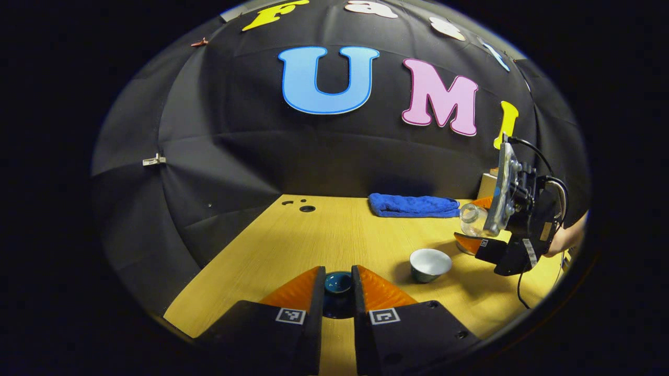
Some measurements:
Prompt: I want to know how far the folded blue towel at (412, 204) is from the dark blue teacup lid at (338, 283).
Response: around 568 mm

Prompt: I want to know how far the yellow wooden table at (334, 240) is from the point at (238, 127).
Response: around 549 mm

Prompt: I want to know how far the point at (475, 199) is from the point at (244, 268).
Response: around 991 mm

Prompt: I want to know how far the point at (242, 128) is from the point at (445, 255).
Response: around 726 mm

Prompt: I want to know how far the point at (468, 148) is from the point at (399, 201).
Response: around 409 mm

